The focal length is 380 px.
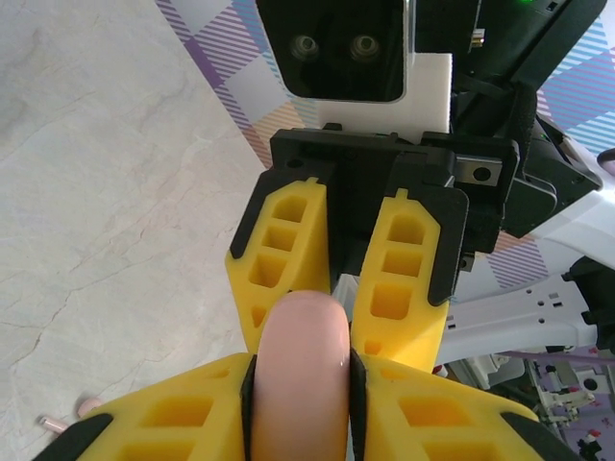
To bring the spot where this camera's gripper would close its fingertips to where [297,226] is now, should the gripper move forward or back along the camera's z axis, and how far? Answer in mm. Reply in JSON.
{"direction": "forward", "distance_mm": 31}

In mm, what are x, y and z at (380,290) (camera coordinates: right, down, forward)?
(22, 17, 107)

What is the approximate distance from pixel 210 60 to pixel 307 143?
603 millimetres

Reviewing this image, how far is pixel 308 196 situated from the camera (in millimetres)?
128

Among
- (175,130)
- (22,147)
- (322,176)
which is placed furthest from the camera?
(175,130)

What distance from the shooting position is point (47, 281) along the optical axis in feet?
0.951

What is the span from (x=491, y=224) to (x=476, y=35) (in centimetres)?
6.7

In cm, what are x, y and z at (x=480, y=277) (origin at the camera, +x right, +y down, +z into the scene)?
(35.9, 9.1, 75.3)

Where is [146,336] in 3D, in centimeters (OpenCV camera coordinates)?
(-14.2, 9.6, 34.3)

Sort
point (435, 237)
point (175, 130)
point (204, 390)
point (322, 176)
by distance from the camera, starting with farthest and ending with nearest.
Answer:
1. point (175, 130)
2. point (322, 176)
3. point (435, 237)
4. point (204, 390)

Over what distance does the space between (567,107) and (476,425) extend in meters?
0.673

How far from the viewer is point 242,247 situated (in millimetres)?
123

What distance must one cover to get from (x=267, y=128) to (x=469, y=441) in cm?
68.5

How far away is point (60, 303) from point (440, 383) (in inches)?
12.08

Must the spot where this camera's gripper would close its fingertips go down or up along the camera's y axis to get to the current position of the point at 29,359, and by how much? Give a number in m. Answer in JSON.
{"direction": "down", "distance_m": 0.054}

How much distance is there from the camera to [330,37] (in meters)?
0.106

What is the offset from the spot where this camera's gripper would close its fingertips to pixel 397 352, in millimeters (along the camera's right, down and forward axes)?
(24, -4, 5)

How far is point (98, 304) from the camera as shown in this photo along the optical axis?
12.46 inches

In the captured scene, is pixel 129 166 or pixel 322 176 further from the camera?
pixel 129 166

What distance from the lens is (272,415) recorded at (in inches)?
2.88

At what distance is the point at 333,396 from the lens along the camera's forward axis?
0.075 meters

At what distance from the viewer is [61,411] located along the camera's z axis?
265 millimetres

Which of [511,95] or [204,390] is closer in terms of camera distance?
[204,390]

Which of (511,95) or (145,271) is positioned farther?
(145,271)

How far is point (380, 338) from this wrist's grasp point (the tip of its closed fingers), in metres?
0.022

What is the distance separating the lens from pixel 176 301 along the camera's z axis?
38.7 centimetres

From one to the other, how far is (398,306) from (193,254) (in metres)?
0.357
